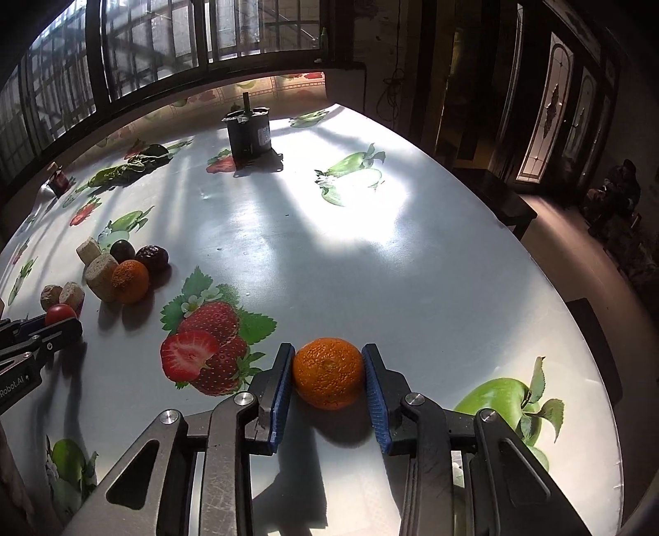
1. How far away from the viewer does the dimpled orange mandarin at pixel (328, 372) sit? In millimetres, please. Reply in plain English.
Roughly 98 mm from the viewpoint.
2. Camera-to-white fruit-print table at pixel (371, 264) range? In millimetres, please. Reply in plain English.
166 mm.
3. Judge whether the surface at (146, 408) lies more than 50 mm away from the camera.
yes
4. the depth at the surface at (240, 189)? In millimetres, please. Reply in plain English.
239 mm from the camera.
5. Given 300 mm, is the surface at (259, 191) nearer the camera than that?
yes
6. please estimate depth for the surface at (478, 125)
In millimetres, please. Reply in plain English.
It's 876 mm away.
